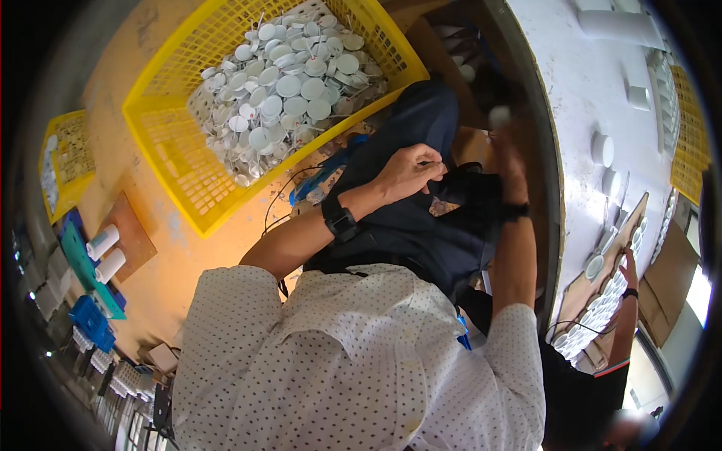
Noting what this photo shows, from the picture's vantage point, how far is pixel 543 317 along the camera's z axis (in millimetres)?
511

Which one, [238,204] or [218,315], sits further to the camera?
[238,204]

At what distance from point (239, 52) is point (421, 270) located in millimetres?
956

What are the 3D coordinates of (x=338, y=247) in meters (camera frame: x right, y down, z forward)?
(-0.042, 0.038, 0.348)

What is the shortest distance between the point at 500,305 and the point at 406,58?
0.588m

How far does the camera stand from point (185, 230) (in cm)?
100.9

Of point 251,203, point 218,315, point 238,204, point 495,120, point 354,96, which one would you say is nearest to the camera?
point 218,315

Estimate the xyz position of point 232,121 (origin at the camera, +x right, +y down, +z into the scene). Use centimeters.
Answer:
(-44.2, -33.3, 61.9)

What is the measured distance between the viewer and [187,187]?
0.590 m

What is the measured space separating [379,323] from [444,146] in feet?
1.077

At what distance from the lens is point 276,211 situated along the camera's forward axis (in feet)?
3.287

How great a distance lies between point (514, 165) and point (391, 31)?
0.432 metres

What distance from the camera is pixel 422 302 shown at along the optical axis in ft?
0.902

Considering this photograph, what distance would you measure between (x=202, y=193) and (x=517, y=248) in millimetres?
889

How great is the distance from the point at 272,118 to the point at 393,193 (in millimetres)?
517

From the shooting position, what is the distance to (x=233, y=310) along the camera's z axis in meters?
0.199

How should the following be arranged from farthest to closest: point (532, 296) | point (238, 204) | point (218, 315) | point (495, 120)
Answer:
point (238, 204) → point (495, 120) → point (532, 296) → point (218, 315)

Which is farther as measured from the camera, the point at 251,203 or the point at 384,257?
the point at 251,203

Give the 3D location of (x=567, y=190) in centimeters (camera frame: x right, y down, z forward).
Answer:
(35.2, -5.5, 28.5)

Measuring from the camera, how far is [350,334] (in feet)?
0.631

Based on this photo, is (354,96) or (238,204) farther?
(354,96)

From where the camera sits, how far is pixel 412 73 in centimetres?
51.2

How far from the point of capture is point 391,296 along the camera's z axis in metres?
0.287
